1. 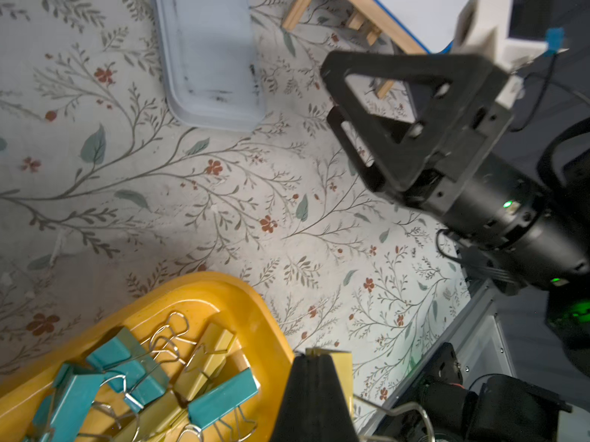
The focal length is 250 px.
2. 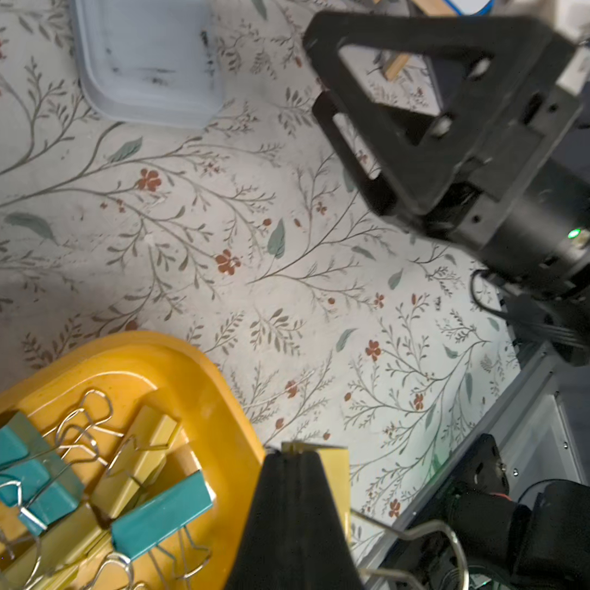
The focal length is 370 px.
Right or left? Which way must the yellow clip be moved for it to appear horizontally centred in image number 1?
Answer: right
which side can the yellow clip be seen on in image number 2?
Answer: left
